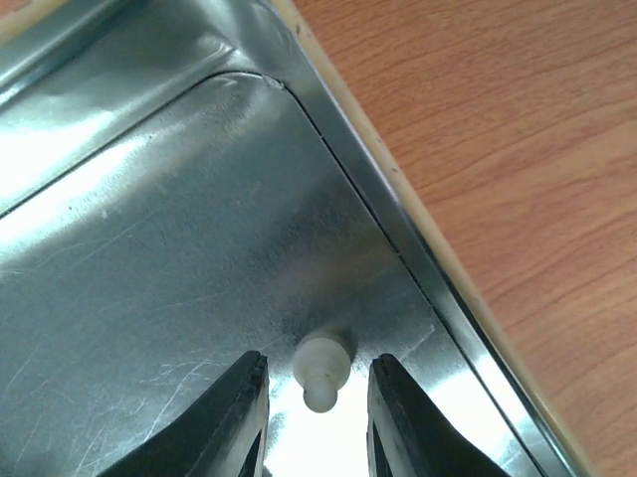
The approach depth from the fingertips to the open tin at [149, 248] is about 2.5 centimetres.
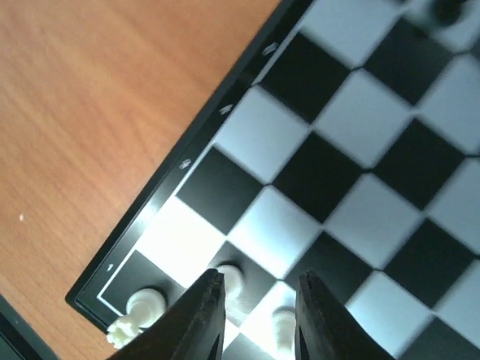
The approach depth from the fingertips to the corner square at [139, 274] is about 4.2 centimetres.
